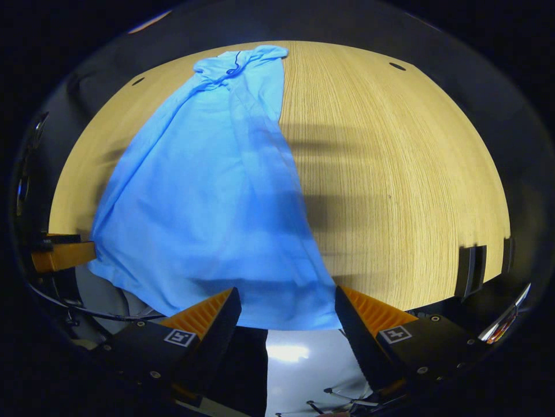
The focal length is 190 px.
Estimate how far from the lens the spot at pixel (x=309, y=254) is. [metres]
Answer:
0.158
What distance is the spot at pixel (x=416, y=179) from the camera at? [metres]
Answer:
0.176
quick q: the spot at pixel (x=261, y=180) under 0.3m from the cam?
Answer:
Yes.
Is the spot at pixel (x=132, y=169) more than 0.4m from where the picture was taken?
Answer:
No.
What's the depth of the spot at pixel (x=402, y=229) in this frame? [metres]
Answer:
0.164
